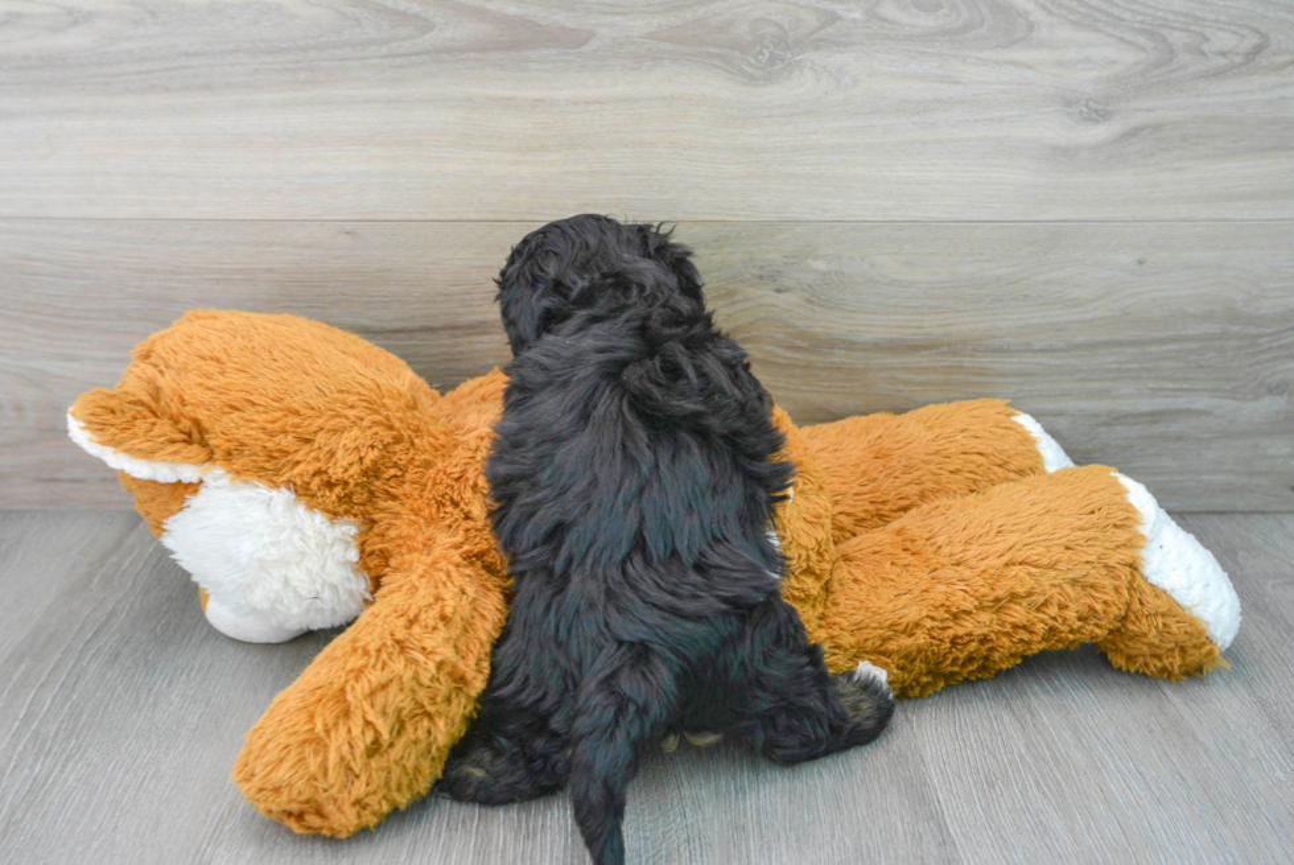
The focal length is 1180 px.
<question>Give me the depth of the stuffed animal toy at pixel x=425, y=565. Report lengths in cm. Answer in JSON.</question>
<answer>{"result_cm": 57.9}</answer>
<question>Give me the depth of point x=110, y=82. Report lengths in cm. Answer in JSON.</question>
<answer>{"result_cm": 68.2}</answer>
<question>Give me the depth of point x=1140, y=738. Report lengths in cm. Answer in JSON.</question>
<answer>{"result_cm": 61.2}</answer>
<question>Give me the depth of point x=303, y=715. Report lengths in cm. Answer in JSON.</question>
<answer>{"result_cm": 53.1}</answer>
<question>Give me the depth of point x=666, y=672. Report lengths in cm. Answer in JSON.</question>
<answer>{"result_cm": 52.5}</answer>
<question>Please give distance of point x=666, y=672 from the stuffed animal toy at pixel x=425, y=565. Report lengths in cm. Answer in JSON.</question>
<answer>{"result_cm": 13.5}</answer>
